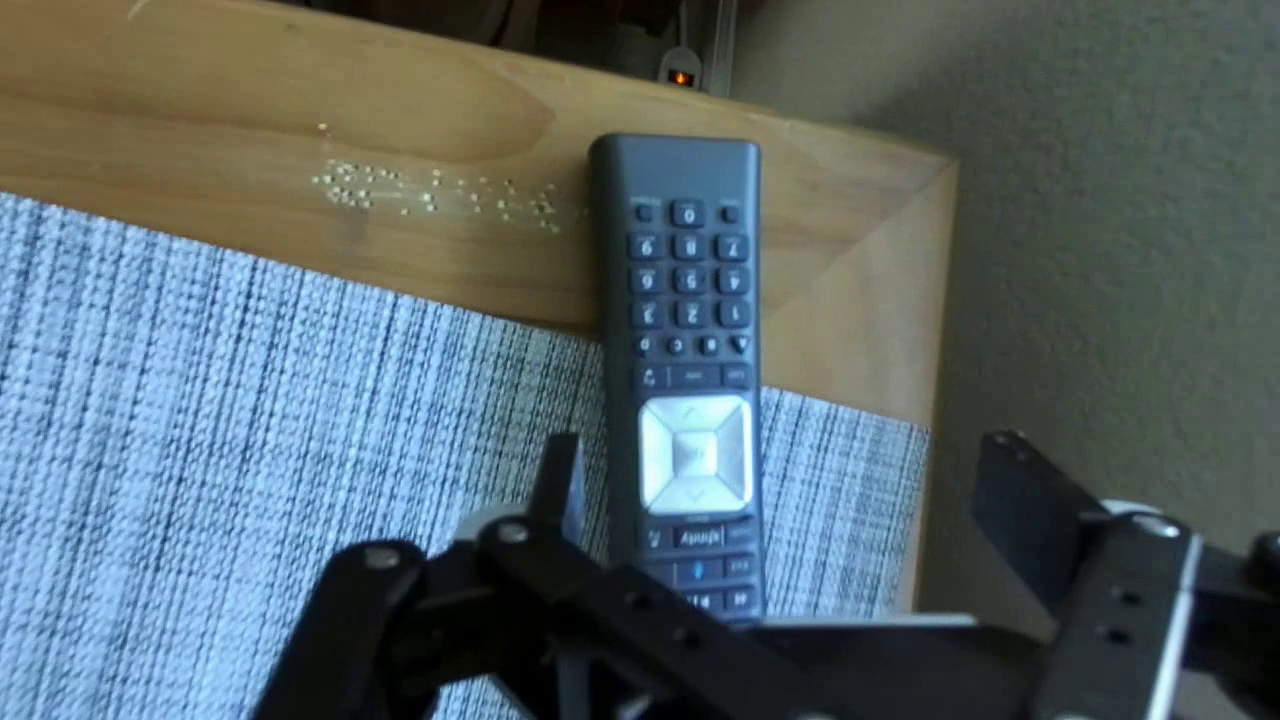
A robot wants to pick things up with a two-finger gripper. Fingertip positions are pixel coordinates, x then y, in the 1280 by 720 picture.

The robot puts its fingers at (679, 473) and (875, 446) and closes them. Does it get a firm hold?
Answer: No

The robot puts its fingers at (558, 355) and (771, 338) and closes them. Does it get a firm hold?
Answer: Yes

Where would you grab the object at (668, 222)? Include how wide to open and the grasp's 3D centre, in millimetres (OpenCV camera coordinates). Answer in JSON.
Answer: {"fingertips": [[561, 384], [770, 376]], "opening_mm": 70, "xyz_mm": [8, 5, 237]}

